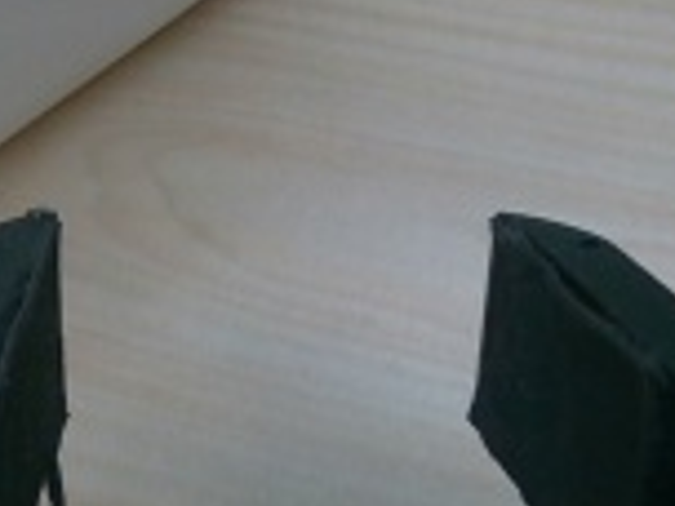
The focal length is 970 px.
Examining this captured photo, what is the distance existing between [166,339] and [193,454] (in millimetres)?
23

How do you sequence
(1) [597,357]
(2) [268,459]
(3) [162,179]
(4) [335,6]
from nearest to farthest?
(1) [597,357]
(2) [268,459]
(3) [162,179]
(4) [335,6]

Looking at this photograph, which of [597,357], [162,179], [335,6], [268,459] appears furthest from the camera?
[335,6]

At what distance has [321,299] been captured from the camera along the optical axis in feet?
0.606

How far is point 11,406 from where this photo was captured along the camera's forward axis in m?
0.075

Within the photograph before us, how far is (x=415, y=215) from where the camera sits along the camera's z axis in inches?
7.71

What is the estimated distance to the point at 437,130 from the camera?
206 millimetres

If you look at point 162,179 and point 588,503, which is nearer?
point 588,503

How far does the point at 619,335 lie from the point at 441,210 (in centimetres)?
11.7

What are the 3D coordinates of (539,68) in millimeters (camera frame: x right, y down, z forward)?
(43, -40, 217)

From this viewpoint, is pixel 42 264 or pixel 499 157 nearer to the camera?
pixel 42 264

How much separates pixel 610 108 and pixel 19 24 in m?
0.123

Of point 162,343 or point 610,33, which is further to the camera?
point 610,33

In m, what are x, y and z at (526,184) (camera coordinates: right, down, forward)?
(0.037, -0.014, 0.202)

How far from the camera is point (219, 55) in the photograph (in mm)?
212

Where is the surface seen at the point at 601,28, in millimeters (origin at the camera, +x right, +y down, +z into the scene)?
(58, -50, 225)

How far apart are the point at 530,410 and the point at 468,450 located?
84 mm

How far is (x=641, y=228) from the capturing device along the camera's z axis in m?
0.199

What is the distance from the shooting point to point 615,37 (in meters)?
0.223

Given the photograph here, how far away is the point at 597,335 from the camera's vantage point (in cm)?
8.1

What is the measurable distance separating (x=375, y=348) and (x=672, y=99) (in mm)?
88

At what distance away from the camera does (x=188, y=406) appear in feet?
0.563

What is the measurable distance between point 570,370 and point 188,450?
97 millimetres
